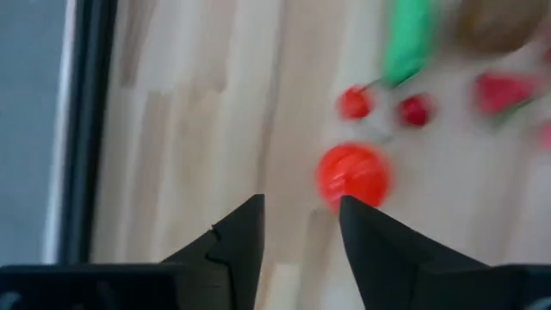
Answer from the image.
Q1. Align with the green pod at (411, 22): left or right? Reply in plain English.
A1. Relative to the end effector, the green pod at (411, 22) falls on the right.

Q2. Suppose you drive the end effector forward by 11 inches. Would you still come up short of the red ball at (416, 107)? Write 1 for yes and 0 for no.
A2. 0

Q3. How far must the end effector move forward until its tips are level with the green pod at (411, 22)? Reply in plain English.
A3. Ignoring sideways offset, the green pod at (411, 22) is ahead of the fingertips along the gripper's pointing direction by 12.0 centimetres.

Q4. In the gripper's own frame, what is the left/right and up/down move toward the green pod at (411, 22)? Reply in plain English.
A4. The sideways and vertical offset from the gripper's axis to the green pod at (411, 22) is 8.4 centimetres to the right and 7.8 centimetres up.

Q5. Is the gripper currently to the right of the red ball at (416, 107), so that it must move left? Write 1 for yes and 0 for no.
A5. 0

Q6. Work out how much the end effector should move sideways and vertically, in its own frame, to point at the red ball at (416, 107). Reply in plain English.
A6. The alignment correction needed for the red ball at (416, 107) in the gripper's own frame is 9.2 centimetres to the right and 2.0 centimetres up.

